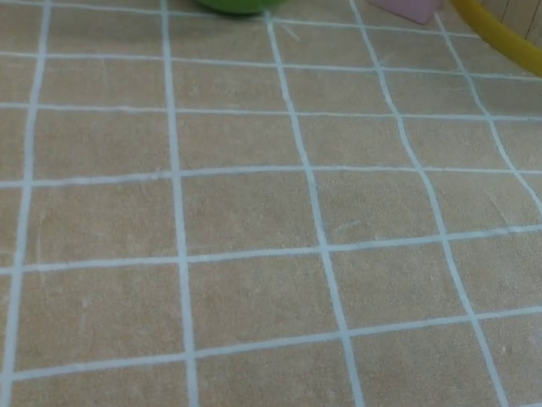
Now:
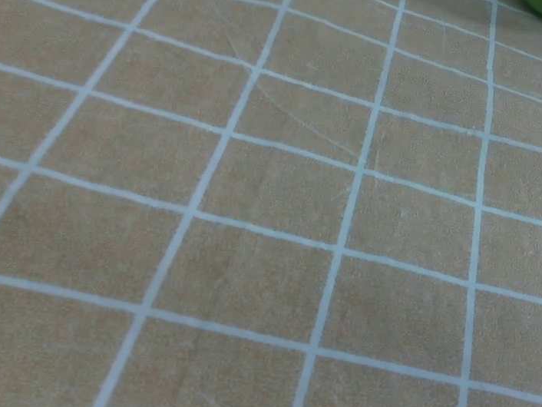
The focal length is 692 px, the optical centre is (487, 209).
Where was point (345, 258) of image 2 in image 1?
[16, 385]
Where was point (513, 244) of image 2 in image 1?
[235, 288]
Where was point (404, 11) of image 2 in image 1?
[47, 56]
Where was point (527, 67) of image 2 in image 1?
[218, 78]
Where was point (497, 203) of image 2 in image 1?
[206, 248]
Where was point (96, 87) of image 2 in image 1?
out of view
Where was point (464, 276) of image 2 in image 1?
[179, 349]
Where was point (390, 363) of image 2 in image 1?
out of view
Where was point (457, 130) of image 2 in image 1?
[140, 179]
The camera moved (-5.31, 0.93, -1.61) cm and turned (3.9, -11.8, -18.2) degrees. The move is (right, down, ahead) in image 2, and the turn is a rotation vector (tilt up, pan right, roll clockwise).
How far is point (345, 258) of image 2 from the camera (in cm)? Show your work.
Same point in image 1: (16, 385)
Lens distortion: small
Corrected for the turn = (16, 385) rotated by (-3.9, 11.8, 18.2) degrees = (162, 292)
Shift in x = 162 - 345 = -183 px
Pixels from centre = 162 - 487 = -325 px
Depth = (focal length × move right - pixels from centre × move ahead) / shift = (692 × (-5.31) - (-325) × (-1.61)) / (-183) = (-3674.52 - 523.25) / (-183) = -4197.77 / (-183) = 22.9 cm
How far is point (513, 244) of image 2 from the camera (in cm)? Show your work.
Same point in image 1: (235, 288)
Lens distortion: small
Corrected for the turn = (235, 288) rotated by (-3.9, 11.8, 18.2) degrees = (366, 273)
Shift in x = 366 - 513 = -147 px
Pixels from centre = 366 - 487 = -121 px
Depth = (focal length × move right - pixels from centre × move ahead) / shift = (692 × (-5.31) - (-121) × (-1.61)) / (-147) = (-3674.52 - 194.81) / (-147) = -3869.33 / (-147) = 26.3 cm
